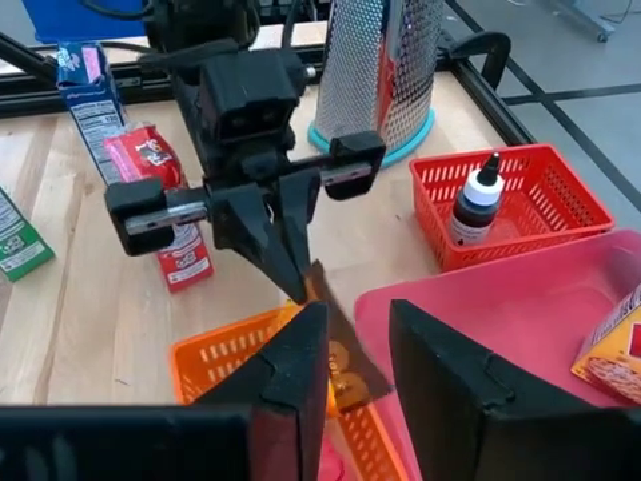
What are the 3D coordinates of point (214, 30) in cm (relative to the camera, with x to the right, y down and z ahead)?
(-6.7, -13.3, 27.1)

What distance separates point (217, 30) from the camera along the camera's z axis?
0.271 meters

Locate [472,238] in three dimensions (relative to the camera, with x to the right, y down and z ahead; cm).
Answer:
(12.7, -0.2, 36.3)

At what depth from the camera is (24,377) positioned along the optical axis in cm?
32.8

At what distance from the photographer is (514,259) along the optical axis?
1.084ft

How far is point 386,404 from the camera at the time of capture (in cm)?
31.9

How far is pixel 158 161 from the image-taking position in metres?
0.310

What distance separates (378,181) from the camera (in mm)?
475

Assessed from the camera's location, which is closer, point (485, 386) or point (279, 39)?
point (485, 386)

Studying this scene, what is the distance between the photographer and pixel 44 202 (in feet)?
1.458

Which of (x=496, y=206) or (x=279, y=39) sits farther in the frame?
(x=279, y=39)

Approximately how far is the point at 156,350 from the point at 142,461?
0.338m

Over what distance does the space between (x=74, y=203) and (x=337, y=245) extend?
0.277 meters

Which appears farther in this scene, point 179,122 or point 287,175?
point 179,122

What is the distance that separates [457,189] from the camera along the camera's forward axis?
1.449 feet

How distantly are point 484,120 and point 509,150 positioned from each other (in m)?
0.137

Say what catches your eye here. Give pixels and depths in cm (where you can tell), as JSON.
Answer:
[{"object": "thin brown packet", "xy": [341, 344]}, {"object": "small bottle", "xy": [477, 201], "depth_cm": 33.9}]

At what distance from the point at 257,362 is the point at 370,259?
34.1 centimetres
